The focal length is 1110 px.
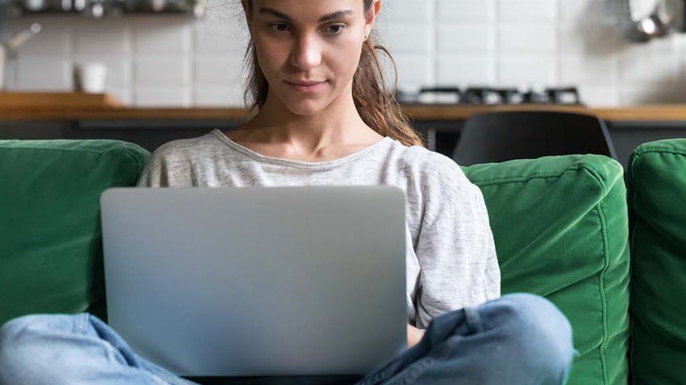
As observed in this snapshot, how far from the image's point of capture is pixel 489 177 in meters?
1.65

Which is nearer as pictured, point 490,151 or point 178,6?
point 490,151

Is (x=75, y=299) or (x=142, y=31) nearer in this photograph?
(x=75, y=299)

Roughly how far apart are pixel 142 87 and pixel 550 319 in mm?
3372

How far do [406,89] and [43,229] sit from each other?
2.77m

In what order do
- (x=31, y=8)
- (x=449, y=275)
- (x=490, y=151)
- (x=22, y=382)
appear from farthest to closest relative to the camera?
(x=31, y=8) > (x=490, y=151) > (x=449, y=275) > (x=22, y=382)

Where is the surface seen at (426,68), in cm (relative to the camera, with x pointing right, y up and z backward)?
(33, 49, -440)

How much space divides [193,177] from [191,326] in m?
0.39

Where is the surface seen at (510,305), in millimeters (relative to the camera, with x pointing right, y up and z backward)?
(185, -125, -1231)

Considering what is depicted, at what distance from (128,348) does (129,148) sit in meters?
0.46

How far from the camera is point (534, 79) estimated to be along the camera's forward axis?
14.5ft

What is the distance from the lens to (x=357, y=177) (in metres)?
1.60

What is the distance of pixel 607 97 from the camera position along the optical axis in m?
4.43

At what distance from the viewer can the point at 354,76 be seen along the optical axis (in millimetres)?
1879

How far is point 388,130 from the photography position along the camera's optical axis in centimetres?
185

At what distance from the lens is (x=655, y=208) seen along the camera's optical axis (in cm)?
161

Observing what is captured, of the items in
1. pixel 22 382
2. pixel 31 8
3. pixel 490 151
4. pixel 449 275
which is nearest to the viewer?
pixel 22 382

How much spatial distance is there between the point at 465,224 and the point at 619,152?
2293mm

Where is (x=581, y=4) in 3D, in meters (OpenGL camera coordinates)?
(0.95, 0.75, -4.44)

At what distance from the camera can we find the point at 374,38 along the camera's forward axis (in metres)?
1.93

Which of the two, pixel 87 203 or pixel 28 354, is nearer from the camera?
pixel 28 354

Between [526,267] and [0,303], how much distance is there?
2.42 feet

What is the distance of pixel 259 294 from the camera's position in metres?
1.28
